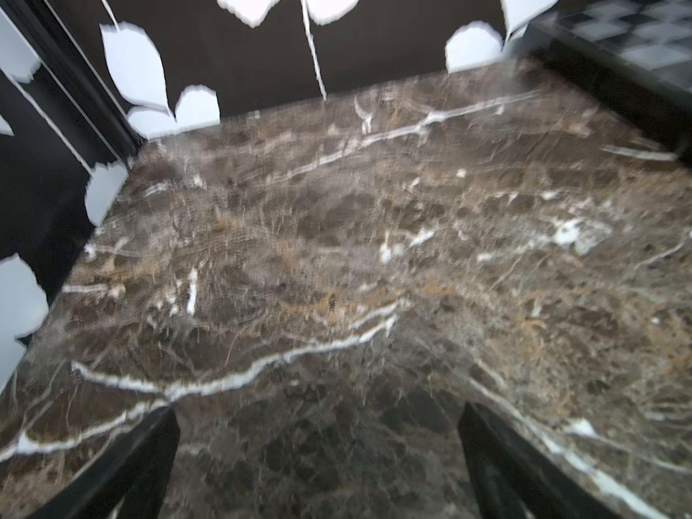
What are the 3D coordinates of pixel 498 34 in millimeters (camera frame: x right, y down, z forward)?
(181, -255, 367)

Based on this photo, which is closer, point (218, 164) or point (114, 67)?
point (218, 164)

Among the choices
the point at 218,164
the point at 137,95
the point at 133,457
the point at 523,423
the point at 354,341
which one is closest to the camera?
the point at 133,457

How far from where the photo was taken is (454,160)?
0.861 ft

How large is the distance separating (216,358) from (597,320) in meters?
0.219

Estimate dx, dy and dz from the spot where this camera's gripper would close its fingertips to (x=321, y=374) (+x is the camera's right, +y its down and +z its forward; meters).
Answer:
(-0.004, 0.014, 0.073)

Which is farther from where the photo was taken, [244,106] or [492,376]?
[244,106]

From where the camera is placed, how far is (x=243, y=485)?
14.1 cm

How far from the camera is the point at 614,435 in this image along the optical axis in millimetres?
143

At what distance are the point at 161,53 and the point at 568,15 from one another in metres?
0.458

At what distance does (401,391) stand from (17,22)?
19.69 inches

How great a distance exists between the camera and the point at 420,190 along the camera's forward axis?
0.807 feet

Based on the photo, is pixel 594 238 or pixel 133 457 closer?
pixel 133 457

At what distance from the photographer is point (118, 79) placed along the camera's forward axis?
0.343m

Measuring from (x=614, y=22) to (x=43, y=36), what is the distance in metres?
0.595

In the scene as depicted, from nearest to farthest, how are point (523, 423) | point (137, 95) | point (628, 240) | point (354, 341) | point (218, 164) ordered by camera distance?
point (523, 423) → point (354, 341) → point (628, 240) → point (218, 164) → point (137, 95)

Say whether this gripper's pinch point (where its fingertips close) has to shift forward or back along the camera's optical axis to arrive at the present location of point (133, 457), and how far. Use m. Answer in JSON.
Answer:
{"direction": "back", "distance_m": 0.026}

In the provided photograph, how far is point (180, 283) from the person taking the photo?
0.714 ft

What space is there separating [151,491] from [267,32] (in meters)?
0.406

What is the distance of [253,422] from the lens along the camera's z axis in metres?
0.157

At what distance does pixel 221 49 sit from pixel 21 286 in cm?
32.4

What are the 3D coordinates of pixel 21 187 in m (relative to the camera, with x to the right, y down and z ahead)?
(-0.332, -0.068, 0.260)

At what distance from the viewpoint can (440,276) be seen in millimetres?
198

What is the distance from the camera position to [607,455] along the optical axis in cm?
13.9

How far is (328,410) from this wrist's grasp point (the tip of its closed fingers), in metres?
0.068

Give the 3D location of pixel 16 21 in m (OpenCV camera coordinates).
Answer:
(-0.354, -0.240, 0.269)

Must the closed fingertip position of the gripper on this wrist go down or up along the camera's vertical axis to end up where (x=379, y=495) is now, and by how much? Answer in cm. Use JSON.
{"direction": "down", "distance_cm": 5.2}
